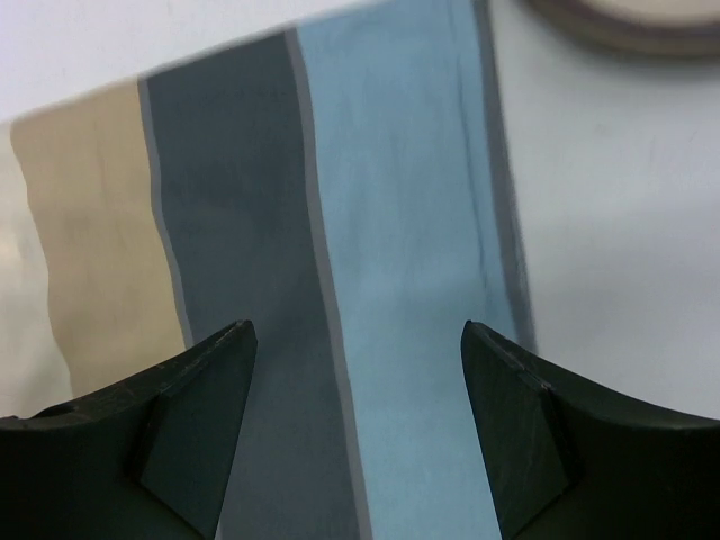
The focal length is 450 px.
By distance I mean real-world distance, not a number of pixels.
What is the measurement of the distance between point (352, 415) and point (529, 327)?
120 millimetres

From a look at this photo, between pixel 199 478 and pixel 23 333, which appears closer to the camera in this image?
pixel 199 478

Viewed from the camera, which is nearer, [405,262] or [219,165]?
[405,262]

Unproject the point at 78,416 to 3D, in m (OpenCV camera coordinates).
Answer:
(-0.044, 0.023, 0.069)

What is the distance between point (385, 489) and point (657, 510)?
247 millimetres

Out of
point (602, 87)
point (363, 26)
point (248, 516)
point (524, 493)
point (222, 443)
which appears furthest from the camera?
point (248, 516)

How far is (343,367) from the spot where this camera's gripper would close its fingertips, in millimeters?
138

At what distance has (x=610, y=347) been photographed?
247 mm

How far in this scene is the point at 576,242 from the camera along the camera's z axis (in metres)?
0.251

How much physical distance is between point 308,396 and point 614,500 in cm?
24.0

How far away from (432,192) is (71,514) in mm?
236

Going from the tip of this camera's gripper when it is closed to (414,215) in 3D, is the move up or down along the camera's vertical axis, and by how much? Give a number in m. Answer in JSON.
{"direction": "up", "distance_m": 0.053}

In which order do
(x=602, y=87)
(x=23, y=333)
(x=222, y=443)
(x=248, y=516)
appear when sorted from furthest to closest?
(x=23, y=333)
(x=248, y=516)
(x=602, y=87)
(x=222, y=443)

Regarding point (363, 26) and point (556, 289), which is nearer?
point (556, 289)

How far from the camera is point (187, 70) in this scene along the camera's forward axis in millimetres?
301

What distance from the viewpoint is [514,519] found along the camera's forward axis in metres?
0.097

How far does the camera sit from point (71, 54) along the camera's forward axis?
0.327 metres

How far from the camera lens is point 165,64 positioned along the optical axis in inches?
12.11

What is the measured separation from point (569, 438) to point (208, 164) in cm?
27.8

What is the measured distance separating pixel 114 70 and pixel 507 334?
12.87 inches

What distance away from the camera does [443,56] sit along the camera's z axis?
0.264 meters

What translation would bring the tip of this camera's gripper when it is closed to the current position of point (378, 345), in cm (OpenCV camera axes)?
(1.4, 2.7, 12.6)

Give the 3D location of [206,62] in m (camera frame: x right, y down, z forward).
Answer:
(-0.101, -0.140, 0.298)

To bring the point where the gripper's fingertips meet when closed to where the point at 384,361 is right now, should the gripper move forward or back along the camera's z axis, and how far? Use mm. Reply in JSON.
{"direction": "forward", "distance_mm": 125}

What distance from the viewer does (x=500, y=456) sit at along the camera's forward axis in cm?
10.7

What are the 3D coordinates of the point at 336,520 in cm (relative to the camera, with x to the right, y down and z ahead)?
(-1.2, 16.2, 28.3)

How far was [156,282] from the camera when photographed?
11.93 inches
